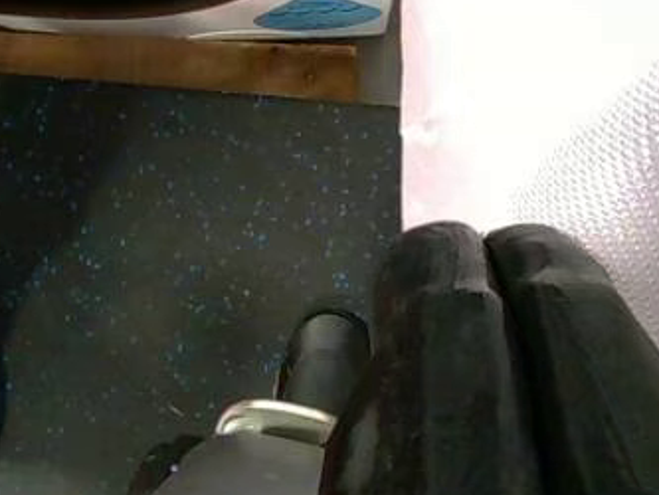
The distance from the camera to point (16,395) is 26.5 inches.
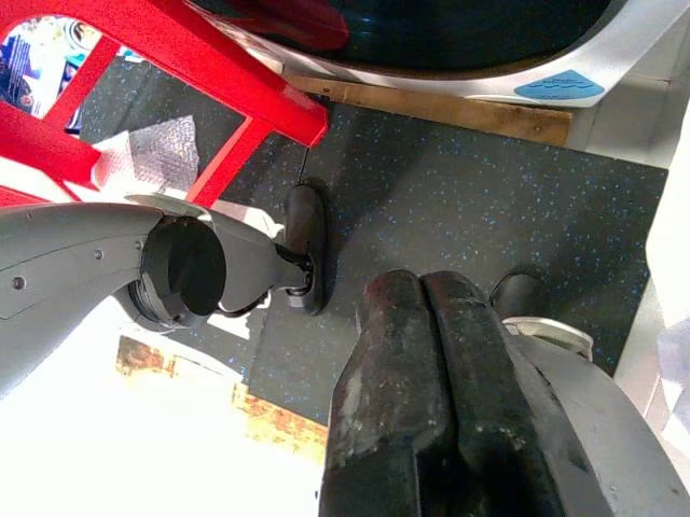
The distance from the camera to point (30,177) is 26.9 inches.
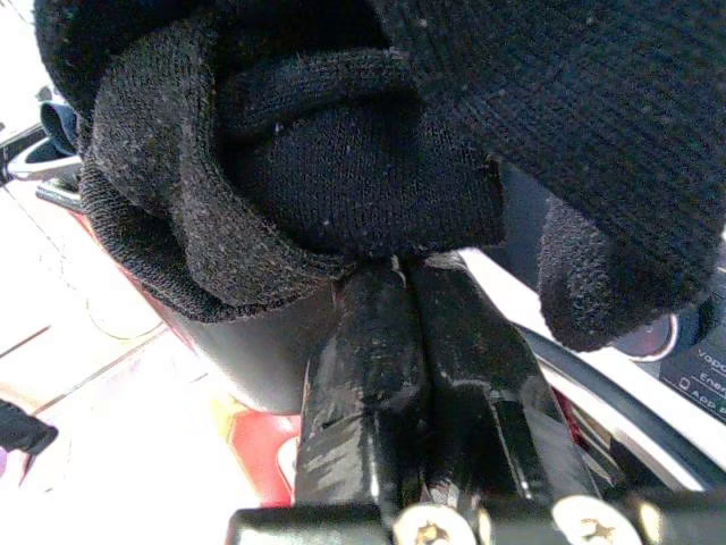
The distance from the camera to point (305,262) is 2.8 inches.
